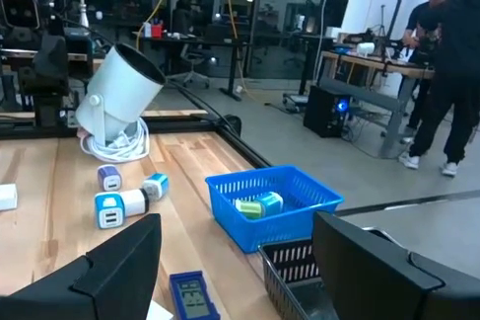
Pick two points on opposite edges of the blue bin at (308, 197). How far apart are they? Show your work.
Actual size ~ 16.9 cm
Edge pixels: (214, 217), (342, 197)
Size in pixels = sqrt((342 - 214)**2 + (217 - 197)**2) = 130 px
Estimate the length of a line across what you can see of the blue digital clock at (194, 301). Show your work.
Actual size ~ 3.4 cm
Edge pixels: (175, 306), (209, 298)
Size in pixels = sqrt((209 - 175)**2 + (306 - 298)**2) = 35 px
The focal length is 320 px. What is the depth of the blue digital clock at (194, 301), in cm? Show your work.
Distance from the camera = focal length * actual size / size in pixels = 320 * 3.4 / 35 = 31.1 cm
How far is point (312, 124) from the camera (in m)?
3.669
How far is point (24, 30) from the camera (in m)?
0.455
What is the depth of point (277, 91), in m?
5.382
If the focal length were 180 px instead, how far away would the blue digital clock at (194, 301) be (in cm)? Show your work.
Distance from the camera = focal length * actual size / size in pixels = 180 * 3.4 / 35 = 17.5 cm
